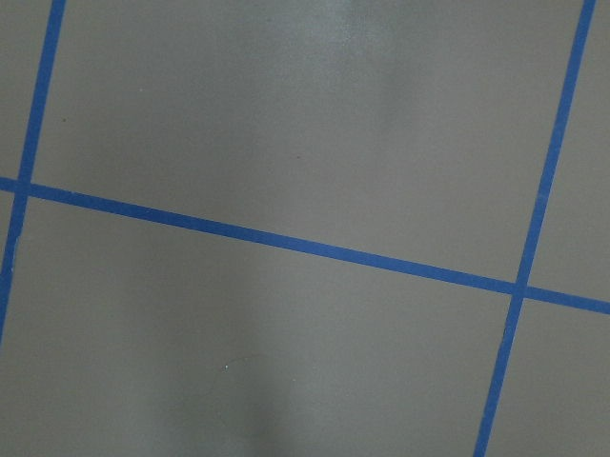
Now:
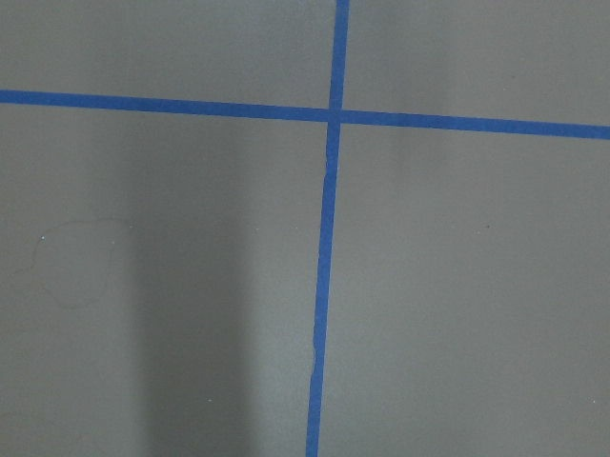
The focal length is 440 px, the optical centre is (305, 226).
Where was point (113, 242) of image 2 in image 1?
[292, 380]
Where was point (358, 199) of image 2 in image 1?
[527, 368]
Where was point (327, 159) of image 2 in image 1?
[505, 328]
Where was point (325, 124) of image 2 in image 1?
[509, 296]
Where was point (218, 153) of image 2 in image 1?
[407, 310]
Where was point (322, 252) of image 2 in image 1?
[486, 413]
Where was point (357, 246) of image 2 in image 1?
[519, 411]
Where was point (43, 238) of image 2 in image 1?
[224, 368]
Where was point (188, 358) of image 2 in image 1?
out of view
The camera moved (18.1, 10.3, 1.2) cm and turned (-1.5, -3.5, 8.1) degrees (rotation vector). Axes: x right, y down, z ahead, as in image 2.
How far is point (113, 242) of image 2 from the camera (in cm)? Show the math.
In image 1: (292, 380)
Lens distortion: small
With the camera's turn undone = (292, 380) rotated by (1.5, 3.5, -8.1) degrees = (340, 366)
Shift in x = 340 - 113 = 227 px
Pixels from centre = 340 - 305 = 35 px
Depth = (focal length * move right - pixels from centre * move ahead) / shift = (440 * 18.1 - 35 * 1.2) / 227 = (7964 - 42) / 227 = 7922 / 227 = 34.9 cm
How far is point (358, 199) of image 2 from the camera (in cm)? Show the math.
In image 1: (527, 368)
Lens distortion: small
With the camera's turn undone = (527, 368) rotated by (1.5, 3.5, -8.1) degrees = (578, 325)
Shift in x = 578 - 358 = 220 px
Pixels from centre = 578 - 305 = 273 px
Depth = (focal length * move right - pixels from centre * move ahead) / shift = (440 * 18.1 - 273 * 1.2) / 220 = (7964 - 327.6) / 220 = 7636.4 / 220 = 34.7 cm
